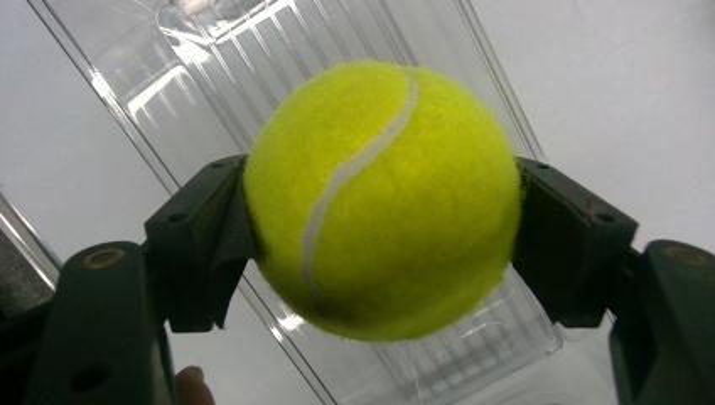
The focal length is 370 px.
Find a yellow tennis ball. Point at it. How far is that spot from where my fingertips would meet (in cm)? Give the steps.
Where the fingertips would meet: at (373, 186), depth ≈ 10.8 cm
Yellow tennis ball: at (383, 198), depth ≈ 6.0 cm
Forward = object depth − fingertip depth = 6.0 − 10.8 = -4.8 cm
Right of the fingertips ≈ 0.0 cm
Down from the fingertips ≈ 0.4 cm
Straight-line distance = √(forward² + right² + down²) = √((-4.8)² + 0.0² + 0.4²) = 4.8 cm
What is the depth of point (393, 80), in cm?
6.9
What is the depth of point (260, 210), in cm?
7.2
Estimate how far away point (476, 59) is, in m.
0.169
